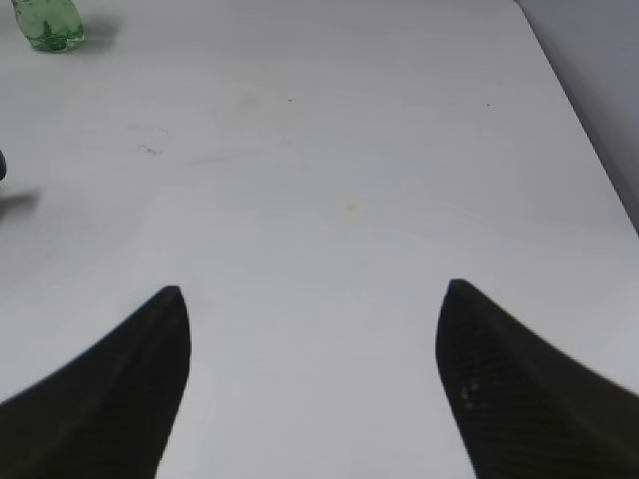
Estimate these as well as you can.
In this picture, how far from the camera is the surface at [127, 71], in centimetres? Spell it out.
Answer: fifty centimetres
Tell which is farther away: the surface at [151, 395] or the surface at [292, 338].
Answer: the surface at [292, 338]
In this image, is the surface at [455, 250] over 58 centimetres away from the camera? Reply YES or NO.
Answer: NO
From the surface at [51, 306], how far is the surface at [127, 71], in centimetres? Spell it out.
Answer: twenty-six centimetres
The surface at [70, 80] vs the surface at [35, 446]: how much deeper into the scene is the first, in centimetres? Spell it out.
Answer: forty-three centimetres
Guess how far the surface at [51, 306] is from the lens. [centimetres] Spell it out.
Answer: thirty-four centimetres
